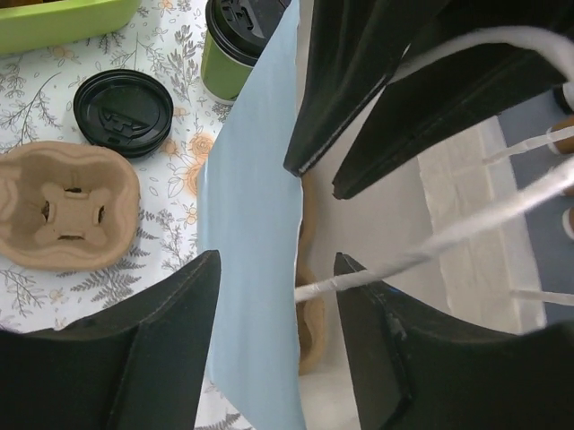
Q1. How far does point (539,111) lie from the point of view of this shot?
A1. It's about 28.5 inches away.

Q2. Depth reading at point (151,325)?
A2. 2.9 inches or so.

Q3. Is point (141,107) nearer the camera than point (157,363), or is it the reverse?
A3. The closer one is point (157,363).

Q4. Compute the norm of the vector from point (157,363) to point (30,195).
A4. I get 11.3 inches.

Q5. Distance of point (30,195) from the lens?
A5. Somewhere near 11.5 inches.

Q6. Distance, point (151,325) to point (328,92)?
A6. Somewhere around 3.4 inches.

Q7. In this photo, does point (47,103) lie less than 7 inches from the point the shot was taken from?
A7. No

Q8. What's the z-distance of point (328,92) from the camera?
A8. About 4.5 inches.

